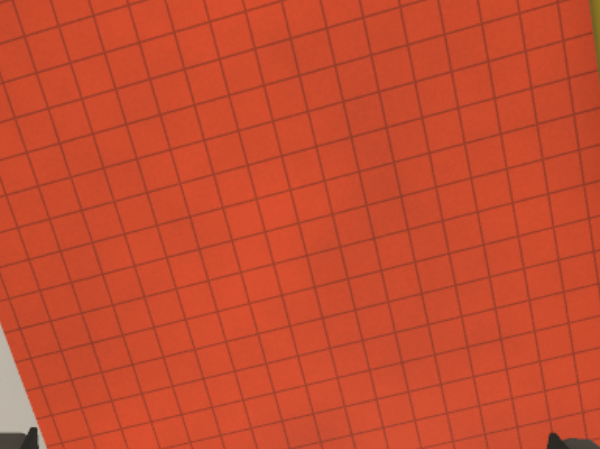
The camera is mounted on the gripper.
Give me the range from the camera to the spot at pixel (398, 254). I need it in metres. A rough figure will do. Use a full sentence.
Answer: The spot at pixel (398, 254) appears at a camera distance of 0.17m.
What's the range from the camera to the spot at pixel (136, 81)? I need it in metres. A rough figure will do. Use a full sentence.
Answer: From the lens, the spot at pixel (136, 81) is about 0.16m away.
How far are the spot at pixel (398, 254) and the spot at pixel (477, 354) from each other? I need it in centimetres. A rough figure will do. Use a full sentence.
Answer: distance from the spot at pixel (398, 254) to the spot at pixel (477, 354) is roughly 3cm
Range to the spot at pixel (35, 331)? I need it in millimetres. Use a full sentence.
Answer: The range from the camera to the spot at pixel (35, 331) is 168mm.
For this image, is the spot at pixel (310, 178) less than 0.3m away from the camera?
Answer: yes
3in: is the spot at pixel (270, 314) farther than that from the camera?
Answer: yes
